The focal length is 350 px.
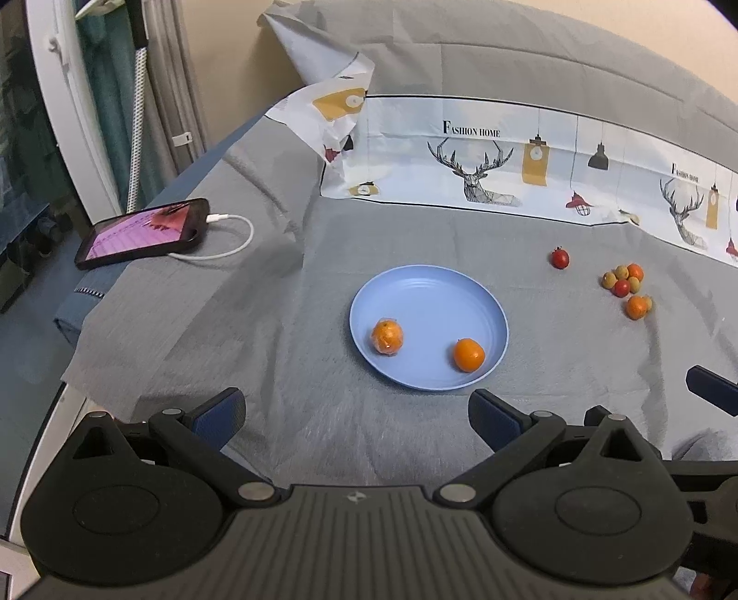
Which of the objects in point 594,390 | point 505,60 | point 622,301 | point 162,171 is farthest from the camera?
point 162,171

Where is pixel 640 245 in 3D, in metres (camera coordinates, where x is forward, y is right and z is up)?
(0.516, 0.571, 0.129)

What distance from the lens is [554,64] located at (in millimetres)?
495

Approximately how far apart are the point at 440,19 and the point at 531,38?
19.6 cm

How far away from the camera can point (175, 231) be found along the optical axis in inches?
11.67

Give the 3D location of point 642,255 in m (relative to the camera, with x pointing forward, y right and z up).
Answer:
(0.502, 0.559, 0.104)

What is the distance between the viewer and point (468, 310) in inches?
17.01

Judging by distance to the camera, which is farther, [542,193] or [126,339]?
[542,193]

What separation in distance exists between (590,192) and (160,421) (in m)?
0.856

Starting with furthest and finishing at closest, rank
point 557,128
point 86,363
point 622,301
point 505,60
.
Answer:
point 557,128 > point 505,60 > point 622,301 > point 86,363

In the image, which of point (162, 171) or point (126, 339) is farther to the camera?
point (162, 171)

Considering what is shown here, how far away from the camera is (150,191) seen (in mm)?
747

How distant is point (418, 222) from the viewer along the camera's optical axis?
0.582m

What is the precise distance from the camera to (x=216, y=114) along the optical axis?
0.874 metres

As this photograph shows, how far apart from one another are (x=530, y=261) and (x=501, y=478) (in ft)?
1.719

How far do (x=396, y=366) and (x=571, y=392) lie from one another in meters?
0.221

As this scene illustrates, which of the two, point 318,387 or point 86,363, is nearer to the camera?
point 86,363

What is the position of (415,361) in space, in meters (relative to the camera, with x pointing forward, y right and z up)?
(0.389, 0.064, -0.061)

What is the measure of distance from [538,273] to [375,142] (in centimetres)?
43.8

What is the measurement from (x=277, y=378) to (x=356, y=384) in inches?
3.56

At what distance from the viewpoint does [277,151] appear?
0.445m

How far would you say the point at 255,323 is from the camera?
0.367 meters

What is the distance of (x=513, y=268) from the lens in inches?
19.68
